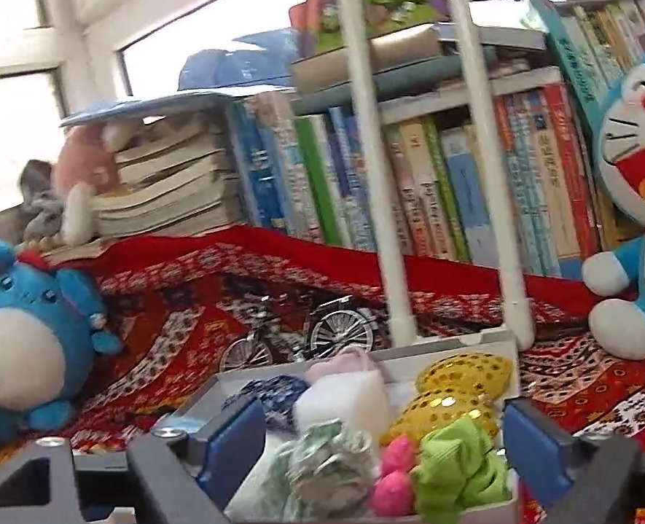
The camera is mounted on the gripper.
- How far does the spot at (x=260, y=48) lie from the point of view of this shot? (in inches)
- It's roughly 29.2 in from the lens.
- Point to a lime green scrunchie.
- (x=458, y=468)
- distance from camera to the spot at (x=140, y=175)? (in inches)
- 25.3 in.
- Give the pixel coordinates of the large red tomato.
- I don't see a large red tomato.
